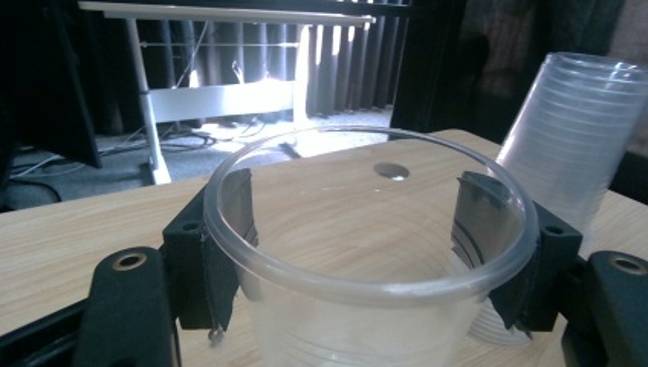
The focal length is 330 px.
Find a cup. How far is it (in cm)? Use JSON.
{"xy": [372, 289], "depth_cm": 5.5}
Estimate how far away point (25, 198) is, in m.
1.332
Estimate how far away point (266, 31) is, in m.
1.864
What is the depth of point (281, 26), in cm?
188.7
